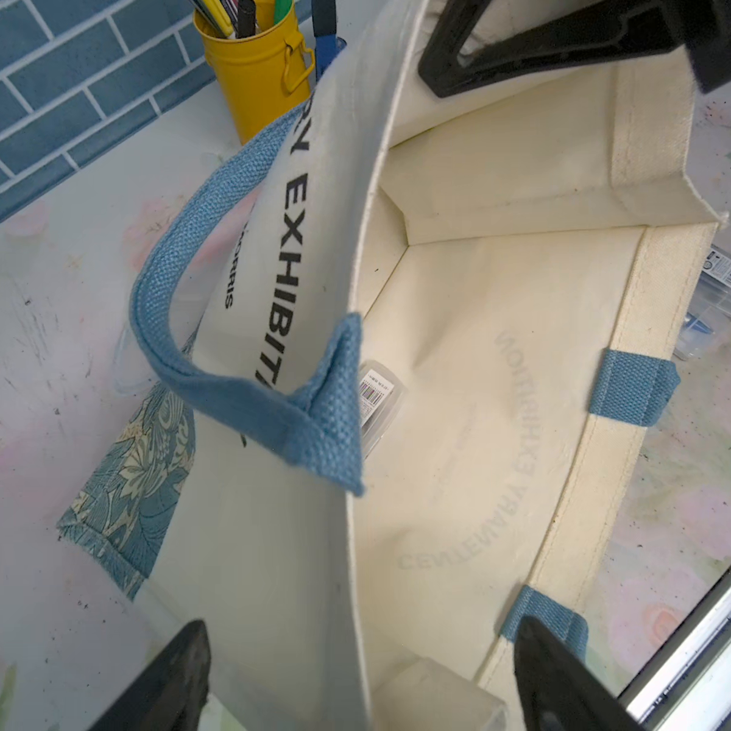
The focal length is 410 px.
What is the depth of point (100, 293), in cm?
42.2
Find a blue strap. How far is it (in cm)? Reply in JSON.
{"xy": [636, 384], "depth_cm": 23.4}
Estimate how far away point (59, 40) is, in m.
0.430
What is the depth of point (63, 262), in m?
0.441
